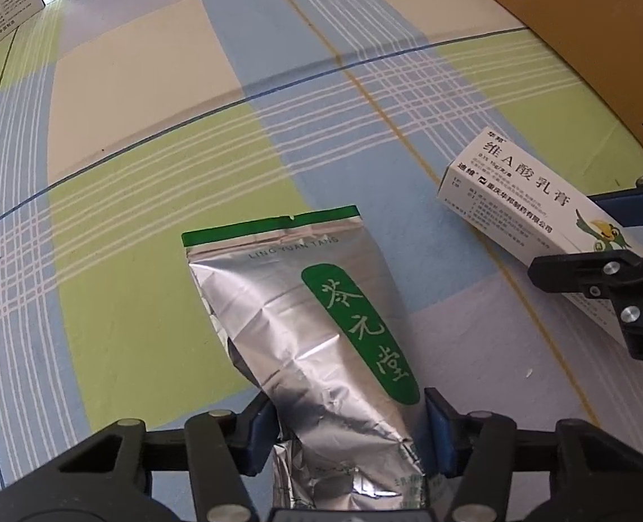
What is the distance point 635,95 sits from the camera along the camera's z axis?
0.222 meters

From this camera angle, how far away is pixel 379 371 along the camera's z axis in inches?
4.71

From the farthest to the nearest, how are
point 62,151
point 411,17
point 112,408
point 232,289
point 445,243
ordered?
point 411,17 → point 62,151 → point 445,243 → point 112,408 → point 232,289

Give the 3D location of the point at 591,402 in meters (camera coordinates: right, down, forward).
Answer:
(0.129, 0.067, 0.163)

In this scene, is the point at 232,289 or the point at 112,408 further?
the point at 112,408

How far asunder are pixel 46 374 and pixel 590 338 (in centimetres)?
28.1

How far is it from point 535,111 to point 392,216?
14.1cm

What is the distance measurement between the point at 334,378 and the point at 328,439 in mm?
18

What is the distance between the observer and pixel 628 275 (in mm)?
118

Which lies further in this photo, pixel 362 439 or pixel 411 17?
pixel 411 17

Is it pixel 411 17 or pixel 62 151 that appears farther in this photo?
pixel 411 17

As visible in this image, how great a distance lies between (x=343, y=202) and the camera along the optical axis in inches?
8.57

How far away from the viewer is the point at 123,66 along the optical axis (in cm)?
28.3

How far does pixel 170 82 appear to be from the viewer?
10.57 inches

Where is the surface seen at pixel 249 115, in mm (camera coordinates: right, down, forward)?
(-46, -91, 250)

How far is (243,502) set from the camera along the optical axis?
0.203ft

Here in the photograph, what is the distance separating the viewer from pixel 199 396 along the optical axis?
0.573 ft

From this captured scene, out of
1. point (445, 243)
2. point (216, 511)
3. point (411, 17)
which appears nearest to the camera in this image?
point (216, 511)

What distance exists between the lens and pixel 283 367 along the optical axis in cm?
12.3

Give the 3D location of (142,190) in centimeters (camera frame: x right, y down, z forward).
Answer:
(-10.5, -4.3, 22.8)

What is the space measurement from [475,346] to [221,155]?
17.3cm

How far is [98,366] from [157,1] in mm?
340

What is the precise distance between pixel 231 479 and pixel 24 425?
6.95 inches
